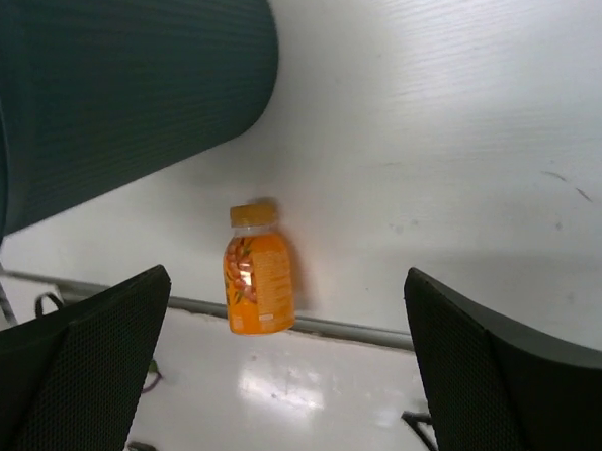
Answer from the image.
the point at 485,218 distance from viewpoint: 11.6 in
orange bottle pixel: 257,274
